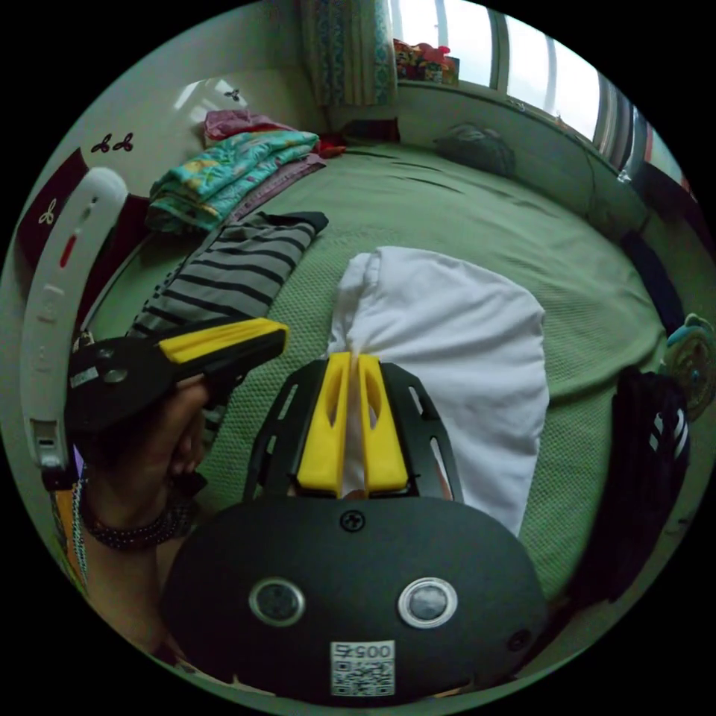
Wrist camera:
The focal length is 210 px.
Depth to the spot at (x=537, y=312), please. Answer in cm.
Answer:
Approximately 23.6 cm
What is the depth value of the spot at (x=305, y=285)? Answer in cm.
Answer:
Approximately 31.4 cm
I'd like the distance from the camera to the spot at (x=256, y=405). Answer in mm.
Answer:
Approximately 247 mm
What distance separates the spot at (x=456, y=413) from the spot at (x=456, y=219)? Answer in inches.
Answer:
Approximately 18.3 in
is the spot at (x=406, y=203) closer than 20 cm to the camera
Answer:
No
